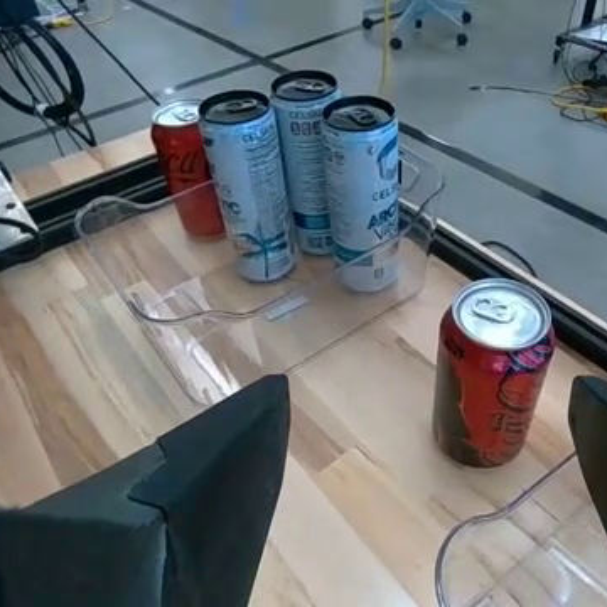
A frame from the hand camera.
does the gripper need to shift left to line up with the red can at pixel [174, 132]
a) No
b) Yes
b
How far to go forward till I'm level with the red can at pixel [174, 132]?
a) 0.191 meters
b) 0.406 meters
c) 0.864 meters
b
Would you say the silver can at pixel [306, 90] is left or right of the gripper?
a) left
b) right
a
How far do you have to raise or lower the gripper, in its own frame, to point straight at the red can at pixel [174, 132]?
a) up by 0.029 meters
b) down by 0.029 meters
a
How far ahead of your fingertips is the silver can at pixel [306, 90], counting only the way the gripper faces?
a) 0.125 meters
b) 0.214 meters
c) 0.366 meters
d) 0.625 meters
c
